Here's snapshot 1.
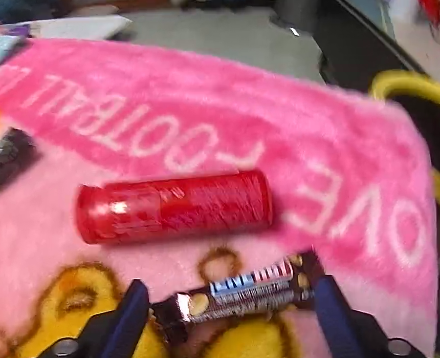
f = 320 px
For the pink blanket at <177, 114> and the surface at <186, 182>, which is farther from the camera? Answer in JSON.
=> {"result": "pink blanket at <177, 114>"}
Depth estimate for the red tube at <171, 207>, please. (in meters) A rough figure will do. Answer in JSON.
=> {"result_m": 0.14}
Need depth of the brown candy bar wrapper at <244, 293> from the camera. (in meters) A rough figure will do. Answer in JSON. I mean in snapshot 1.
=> {"result_m": 0.13}
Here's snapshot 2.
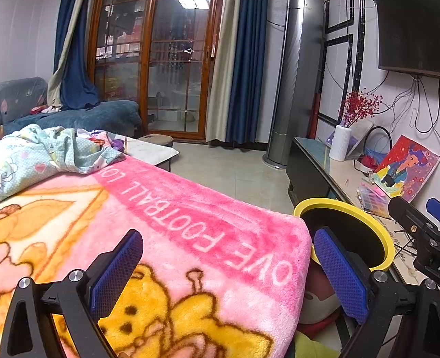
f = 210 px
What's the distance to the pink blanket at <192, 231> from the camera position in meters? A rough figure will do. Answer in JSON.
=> {"result_m": 0.32}
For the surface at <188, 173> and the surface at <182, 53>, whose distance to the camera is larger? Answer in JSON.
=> {"result": "surface at <182, 53>"}
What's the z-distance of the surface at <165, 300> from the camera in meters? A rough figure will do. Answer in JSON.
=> {"result_m": 0.20}
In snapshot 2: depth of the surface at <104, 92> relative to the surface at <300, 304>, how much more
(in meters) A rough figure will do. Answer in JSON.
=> {"result_m": 2.11}
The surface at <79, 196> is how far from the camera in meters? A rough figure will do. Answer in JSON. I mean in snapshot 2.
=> {"result_m": 0.36}
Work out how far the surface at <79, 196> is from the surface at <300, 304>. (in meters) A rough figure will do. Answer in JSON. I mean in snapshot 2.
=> {"result_m": 0.43}
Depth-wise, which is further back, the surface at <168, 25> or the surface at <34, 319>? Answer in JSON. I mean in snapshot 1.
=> {"result": "surface at <168, 25>"}
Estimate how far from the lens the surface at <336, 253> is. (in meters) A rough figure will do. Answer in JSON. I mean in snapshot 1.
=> {"result_m": 0.15}
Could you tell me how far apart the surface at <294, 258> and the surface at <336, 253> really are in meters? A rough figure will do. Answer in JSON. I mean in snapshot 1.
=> {"result_m": 0.03}
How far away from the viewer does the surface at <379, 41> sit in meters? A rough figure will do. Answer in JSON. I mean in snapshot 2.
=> {"result_m": 0.72}
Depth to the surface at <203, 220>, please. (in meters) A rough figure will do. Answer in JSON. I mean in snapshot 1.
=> {"result_m": 0.14}
